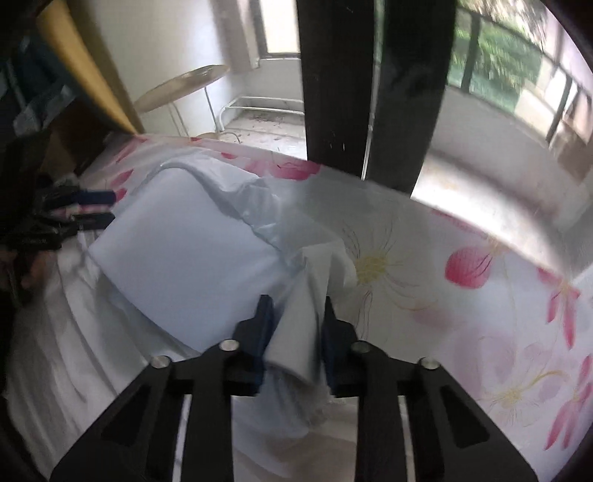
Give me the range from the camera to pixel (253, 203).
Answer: ~148 mm
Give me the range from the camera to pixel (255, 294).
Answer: ~121 mm
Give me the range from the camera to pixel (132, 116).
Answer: ~291 mm
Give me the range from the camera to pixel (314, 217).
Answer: ~163 mm
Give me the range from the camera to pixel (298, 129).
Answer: ~1427 mm
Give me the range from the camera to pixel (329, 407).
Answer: ~97 mm
